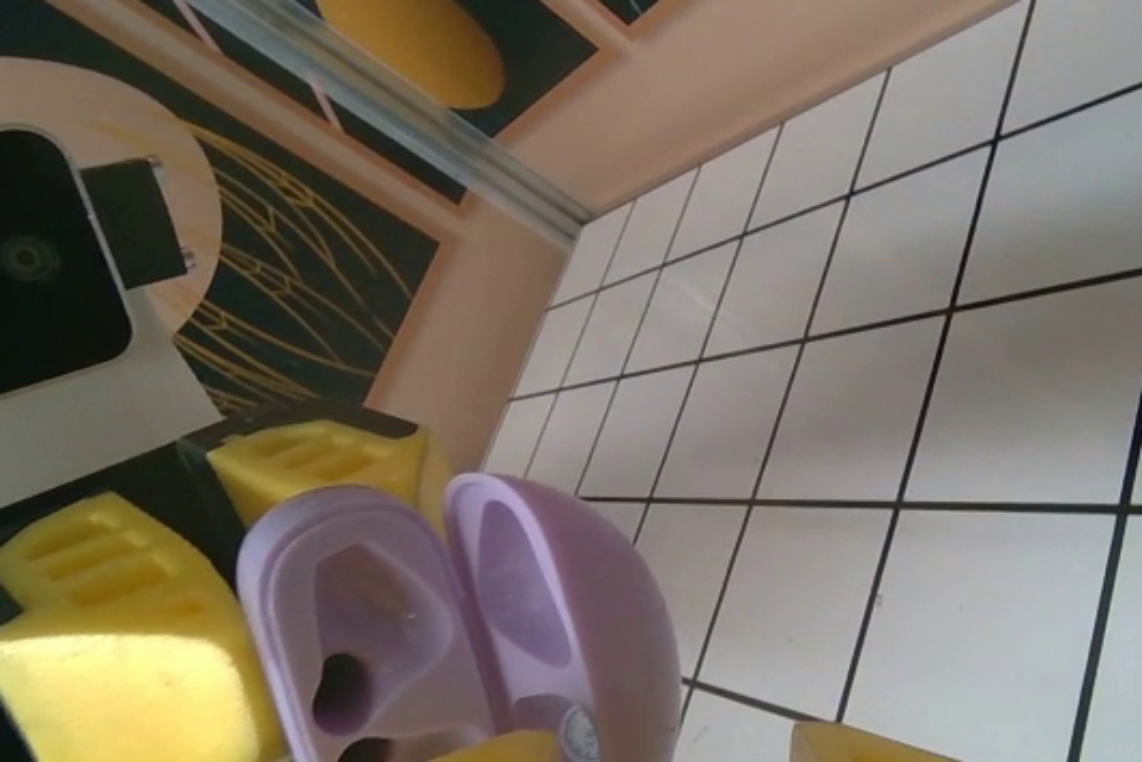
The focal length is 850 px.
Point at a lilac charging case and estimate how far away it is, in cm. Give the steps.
Location: (411, 646)
Edge pixels: (240, 595), (678, 704)
Span in pixels = √((678 - 240)² + (704 - 595)²) = 451 px
Real span ≈ 4.9 cm
Distance = focal length · real span / span in pixels = 850 · 4.9 / 451 = 9.2 cm
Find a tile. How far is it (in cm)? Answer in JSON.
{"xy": [1037, 388], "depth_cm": 34.5}
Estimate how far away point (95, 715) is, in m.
0.096
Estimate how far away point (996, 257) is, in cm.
39.4
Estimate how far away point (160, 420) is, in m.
0.163
